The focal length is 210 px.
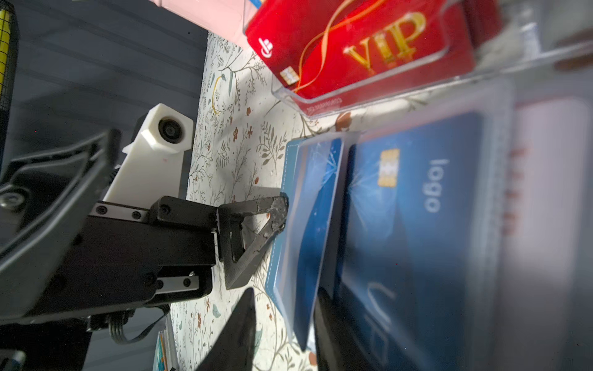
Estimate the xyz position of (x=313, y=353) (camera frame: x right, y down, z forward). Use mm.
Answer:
(15, 88, 113)

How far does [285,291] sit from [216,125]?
0.295 meters

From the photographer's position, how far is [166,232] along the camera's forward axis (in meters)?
0.153

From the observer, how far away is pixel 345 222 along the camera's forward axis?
8.3 cm

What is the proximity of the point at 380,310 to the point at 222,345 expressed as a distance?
4.9 cm

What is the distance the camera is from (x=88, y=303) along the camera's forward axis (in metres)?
0.101

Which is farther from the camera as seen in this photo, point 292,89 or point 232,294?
point 232,294

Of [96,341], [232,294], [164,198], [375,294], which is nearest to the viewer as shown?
[375,294]

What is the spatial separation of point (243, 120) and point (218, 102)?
0.439 feet

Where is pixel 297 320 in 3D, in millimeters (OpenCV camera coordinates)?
(5, 61, 97)

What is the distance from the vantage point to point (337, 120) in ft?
0.390

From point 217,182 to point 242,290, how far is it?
15.2cm

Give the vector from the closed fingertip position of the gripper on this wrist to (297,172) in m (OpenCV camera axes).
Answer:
(0.008, -0.055, 0.031)

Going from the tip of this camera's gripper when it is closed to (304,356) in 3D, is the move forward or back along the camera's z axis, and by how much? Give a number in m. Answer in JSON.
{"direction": "forward", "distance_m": 0.025}

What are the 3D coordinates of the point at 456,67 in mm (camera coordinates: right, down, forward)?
(56, -35, 68)

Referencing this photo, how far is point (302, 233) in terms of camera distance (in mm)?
104

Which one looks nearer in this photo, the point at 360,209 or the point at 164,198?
the point at 360,209

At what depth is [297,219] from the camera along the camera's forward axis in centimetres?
11.3

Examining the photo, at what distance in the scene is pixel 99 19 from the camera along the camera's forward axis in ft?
1.424

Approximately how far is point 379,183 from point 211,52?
19.31 inches

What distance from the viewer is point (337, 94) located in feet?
0.341

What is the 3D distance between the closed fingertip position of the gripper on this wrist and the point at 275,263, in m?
0.049

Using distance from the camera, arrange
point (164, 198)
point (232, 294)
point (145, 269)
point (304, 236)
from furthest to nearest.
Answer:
point (232, 294), point (164, 198), point (145, 269), point (304, 236)

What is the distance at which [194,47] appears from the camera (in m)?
0.537

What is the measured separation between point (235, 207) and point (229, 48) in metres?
0.271

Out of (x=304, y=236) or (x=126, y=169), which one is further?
(x=126, y=169)

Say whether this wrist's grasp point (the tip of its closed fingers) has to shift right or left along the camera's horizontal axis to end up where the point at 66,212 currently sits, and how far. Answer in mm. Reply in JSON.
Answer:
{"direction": "left", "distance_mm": 73}
